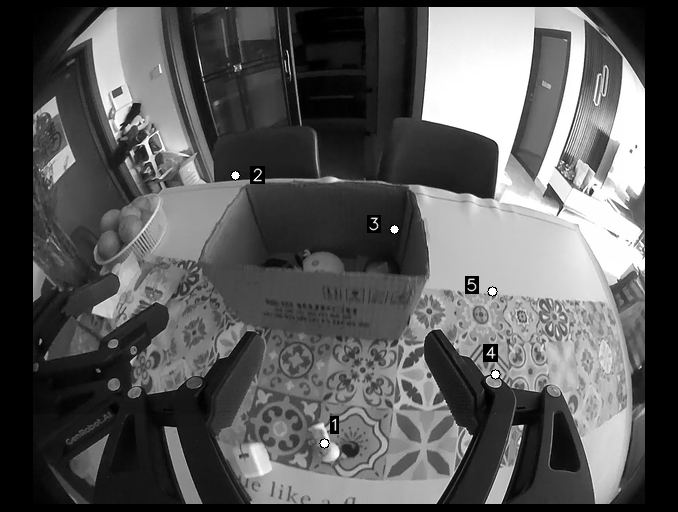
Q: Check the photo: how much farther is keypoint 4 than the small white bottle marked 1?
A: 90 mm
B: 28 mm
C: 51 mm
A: C: 51 mm
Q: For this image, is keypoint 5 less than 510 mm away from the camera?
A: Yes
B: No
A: A: Yes
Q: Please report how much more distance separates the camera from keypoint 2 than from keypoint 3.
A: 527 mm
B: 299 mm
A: B: 299 mm
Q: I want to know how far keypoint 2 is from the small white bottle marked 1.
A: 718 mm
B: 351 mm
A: A: 718 mm
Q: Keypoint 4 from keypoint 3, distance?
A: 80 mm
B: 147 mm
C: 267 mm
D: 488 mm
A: C: 267 mm
